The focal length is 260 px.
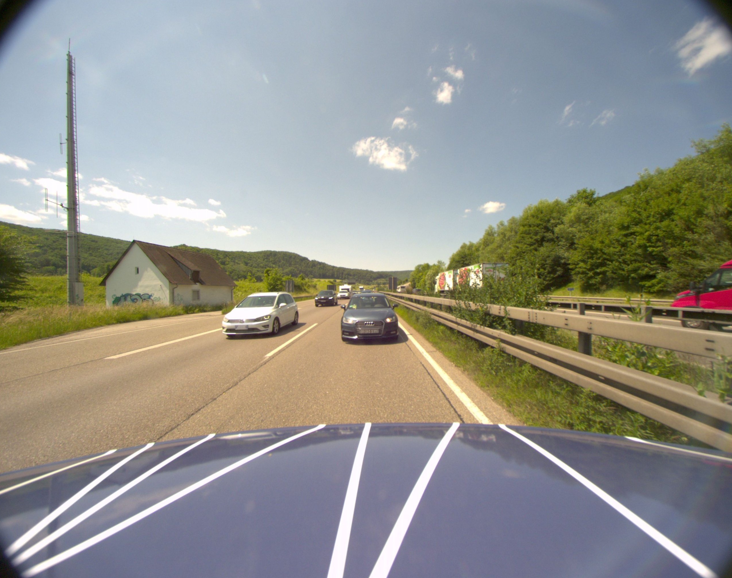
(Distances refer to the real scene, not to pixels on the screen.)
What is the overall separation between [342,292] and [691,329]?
137 feet

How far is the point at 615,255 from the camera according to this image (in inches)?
983

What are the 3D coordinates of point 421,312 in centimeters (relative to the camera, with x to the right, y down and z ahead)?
(224, 95, 1044)

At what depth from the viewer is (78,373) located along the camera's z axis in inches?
232

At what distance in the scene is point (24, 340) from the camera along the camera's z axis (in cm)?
1032

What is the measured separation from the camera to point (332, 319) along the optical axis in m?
14.8

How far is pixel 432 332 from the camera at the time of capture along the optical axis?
27.3ft

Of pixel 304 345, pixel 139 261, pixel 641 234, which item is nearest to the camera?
pixel 304 345

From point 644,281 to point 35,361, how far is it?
37261 millimetres

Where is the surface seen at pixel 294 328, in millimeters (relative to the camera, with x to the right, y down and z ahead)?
(-3203, 1806, 11745)

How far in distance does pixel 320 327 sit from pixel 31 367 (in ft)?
27.0

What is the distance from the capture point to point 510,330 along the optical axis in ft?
14.9

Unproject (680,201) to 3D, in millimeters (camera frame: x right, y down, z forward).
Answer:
(25811, -7151, 21225)

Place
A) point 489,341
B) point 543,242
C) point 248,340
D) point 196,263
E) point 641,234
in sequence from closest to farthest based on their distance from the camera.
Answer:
1. point 489,341
2. point 248,340
3. point 641,234
4. point 196,263
5. point 543,242

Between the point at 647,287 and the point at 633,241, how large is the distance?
4292 mm

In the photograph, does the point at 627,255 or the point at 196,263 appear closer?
the point at 627,255

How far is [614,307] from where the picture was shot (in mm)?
20121

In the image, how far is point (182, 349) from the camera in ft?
26.2

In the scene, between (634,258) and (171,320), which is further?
(634,258)

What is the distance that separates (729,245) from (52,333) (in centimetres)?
3936

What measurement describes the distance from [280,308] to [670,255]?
29033mm

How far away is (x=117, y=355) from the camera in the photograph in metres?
7.56

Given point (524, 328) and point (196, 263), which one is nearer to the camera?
point (524, 328)
